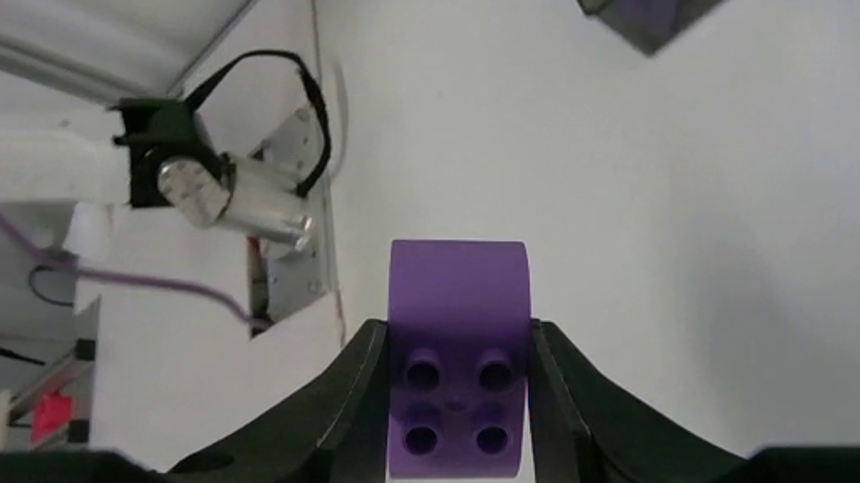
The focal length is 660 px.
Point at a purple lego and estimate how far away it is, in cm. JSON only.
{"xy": [458, 319], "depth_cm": 14.5}
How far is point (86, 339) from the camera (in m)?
0.896
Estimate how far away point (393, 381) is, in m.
0.147
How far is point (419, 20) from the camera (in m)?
0.558
